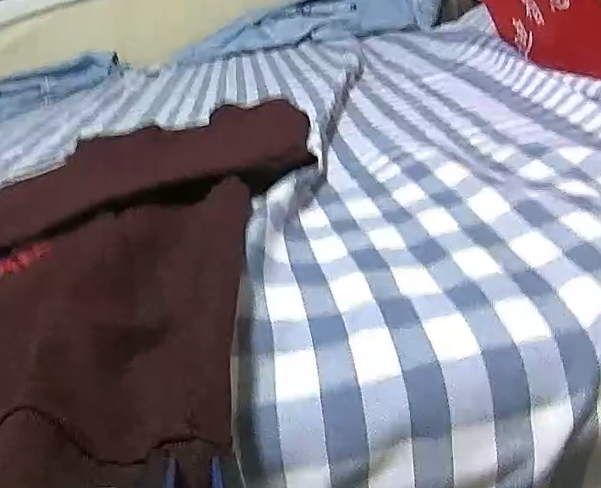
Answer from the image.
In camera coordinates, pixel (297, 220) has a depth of 14.2 inches.
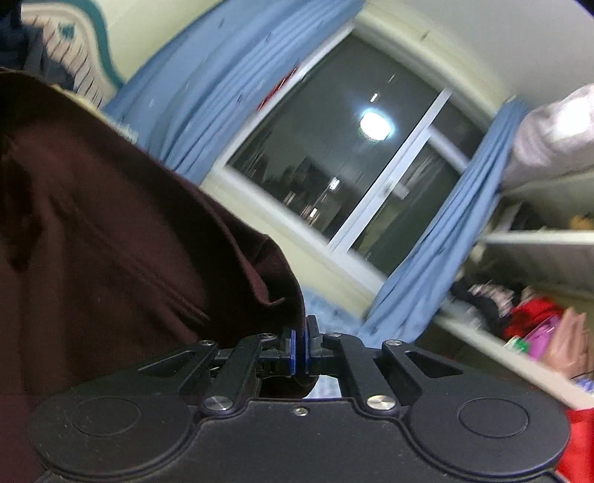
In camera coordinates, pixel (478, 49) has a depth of 45.6 inches.
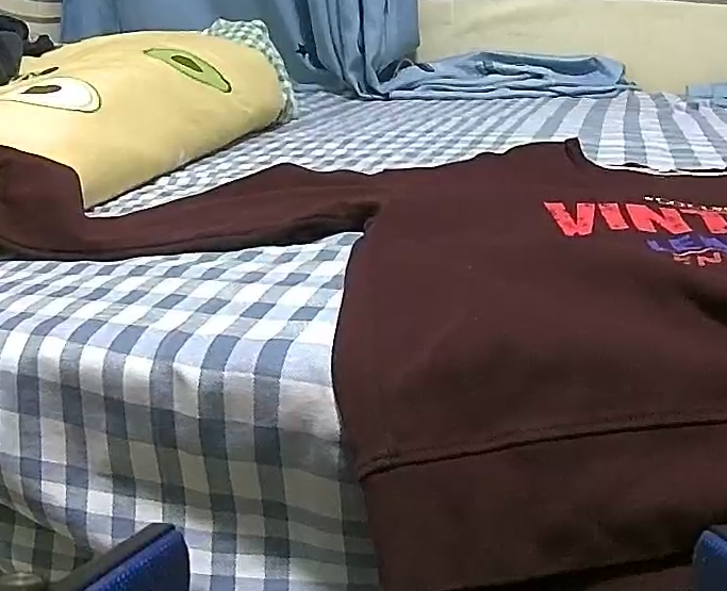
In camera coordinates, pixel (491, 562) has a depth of 13.1 inches.
